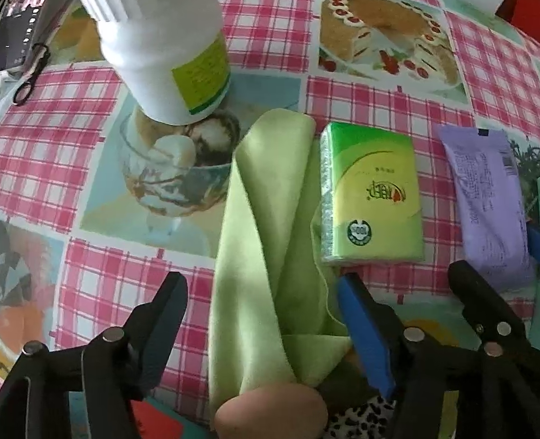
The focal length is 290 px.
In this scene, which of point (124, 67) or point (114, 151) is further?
point (114, 151)

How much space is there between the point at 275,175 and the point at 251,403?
0.335 feet

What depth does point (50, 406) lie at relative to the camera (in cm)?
4.4

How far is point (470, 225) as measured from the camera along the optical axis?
126mm

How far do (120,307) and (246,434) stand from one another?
0.289 ft

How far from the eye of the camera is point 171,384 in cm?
12.5

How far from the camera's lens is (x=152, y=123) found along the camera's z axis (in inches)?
6.22

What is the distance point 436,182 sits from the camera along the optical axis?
148mm

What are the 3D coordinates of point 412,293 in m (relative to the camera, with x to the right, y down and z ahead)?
(0.073, 0.038, 0.134)

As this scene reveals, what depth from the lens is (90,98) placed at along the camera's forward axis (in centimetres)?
16.0

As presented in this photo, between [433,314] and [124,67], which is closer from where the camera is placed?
[124,67]

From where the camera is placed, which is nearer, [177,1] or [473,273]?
[177,1]

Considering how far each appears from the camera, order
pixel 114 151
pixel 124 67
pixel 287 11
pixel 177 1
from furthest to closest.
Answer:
pixel 287 11 > pixel 114 151 > pixel 124 67 > pixel 177 1

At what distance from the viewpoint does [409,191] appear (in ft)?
0.403

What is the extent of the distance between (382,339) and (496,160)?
0.456 ft

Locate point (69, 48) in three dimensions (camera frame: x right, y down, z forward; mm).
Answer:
(-170, -143, 171)

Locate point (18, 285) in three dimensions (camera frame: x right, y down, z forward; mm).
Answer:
(-158, 45, 129)

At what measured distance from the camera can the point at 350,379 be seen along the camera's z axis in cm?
12.4

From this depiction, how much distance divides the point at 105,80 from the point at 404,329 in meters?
0.222

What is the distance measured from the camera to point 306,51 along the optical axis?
167 mm

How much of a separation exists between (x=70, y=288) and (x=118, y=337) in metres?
0.097

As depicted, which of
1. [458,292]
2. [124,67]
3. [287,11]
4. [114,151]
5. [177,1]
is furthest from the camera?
[287,11]

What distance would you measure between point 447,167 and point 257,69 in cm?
13.2
